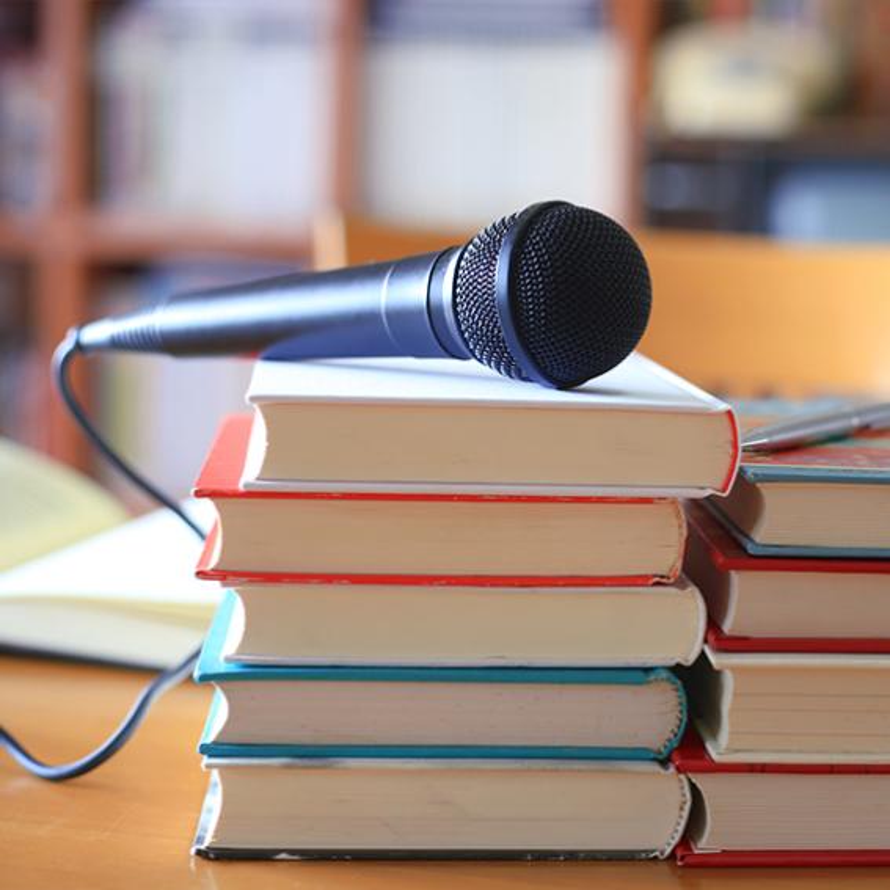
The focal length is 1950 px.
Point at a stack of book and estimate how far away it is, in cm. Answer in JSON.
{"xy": [454, 611], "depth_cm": 53.6}
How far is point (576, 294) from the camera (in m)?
0.542
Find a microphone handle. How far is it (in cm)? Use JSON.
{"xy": [302, 314], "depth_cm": 60.9}
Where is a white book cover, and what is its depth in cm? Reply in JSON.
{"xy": [487, 391], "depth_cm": 53.6}
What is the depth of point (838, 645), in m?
0.540
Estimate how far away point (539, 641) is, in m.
0.539
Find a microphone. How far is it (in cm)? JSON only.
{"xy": [430, 305], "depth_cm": 57.2}
